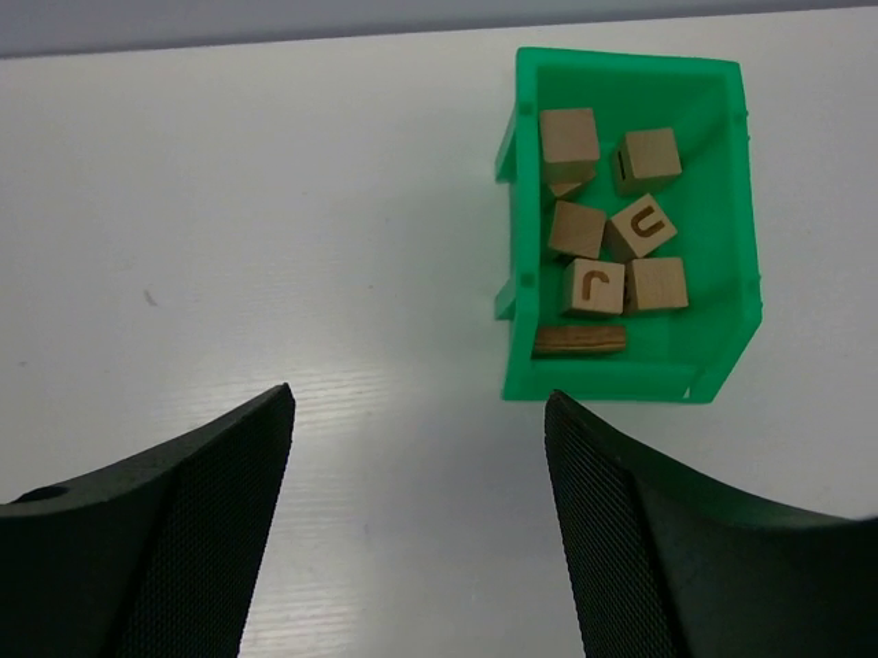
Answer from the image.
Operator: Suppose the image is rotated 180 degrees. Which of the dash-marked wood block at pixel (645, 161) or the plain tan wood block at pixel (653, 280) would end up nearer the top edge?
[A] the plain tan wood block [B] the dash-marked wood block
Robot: [A]
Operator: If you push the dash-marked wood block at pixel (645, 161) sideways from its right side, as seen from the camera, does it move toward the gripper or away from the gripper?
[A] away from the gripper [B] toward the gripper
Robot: [B]
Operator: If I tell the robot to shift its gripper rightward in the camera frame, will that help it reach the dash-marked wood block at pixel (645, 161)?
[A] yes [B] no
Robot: [A]
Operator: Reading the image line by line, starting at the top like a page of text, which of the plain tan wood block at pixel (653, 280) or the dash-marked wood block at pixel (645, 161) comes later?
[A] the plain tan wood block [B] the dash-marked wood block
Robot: [A]
